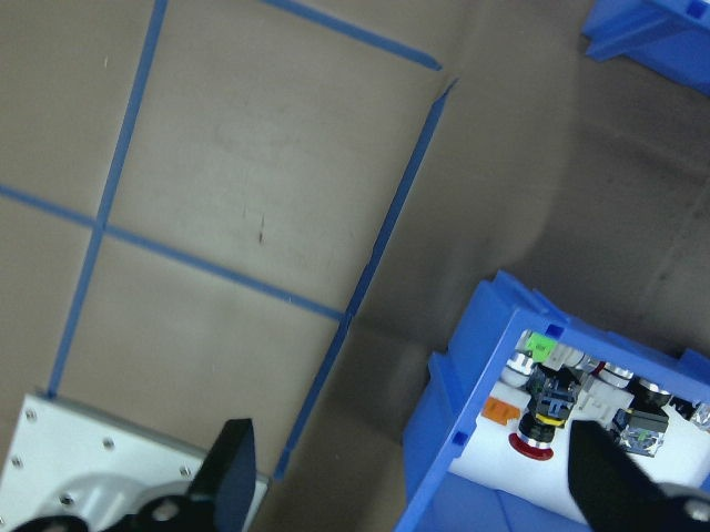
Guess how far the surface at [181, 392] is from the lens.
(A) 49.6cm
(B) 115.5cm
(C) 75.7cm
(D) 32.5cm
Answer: (A) 49.6cm
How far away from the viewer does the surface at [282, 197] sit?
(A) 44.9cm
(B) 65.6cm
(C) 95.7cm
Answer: (A) 44.9cm
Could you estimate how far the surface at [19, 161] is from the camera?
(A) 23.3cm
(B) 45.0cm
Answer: (B) 45.0cm
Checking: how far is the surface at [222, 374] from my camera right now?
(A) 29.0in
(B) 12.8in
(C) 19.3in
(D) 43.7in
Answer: (C) 19.3in
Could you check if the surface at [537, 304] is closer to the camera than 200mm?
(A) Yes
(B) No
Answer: (B) No
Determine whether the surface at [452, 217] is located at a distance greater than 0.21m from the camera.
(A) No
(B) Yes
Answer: (B) Yes
